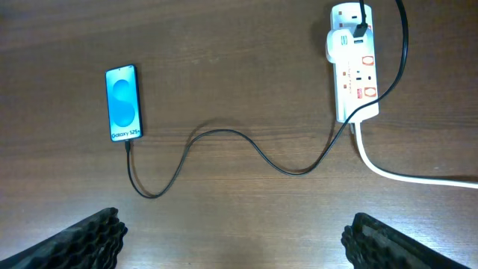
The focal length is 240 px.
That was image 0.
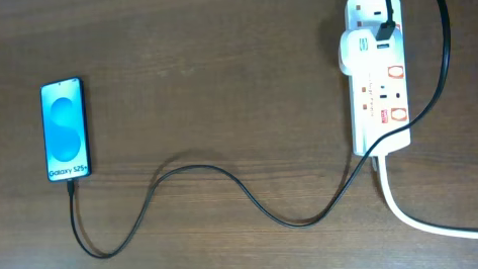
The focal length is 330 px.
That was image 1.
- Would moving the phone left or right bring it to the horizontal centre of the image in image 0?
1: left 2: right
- 2
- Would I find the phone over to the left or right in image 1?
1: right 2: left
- 2
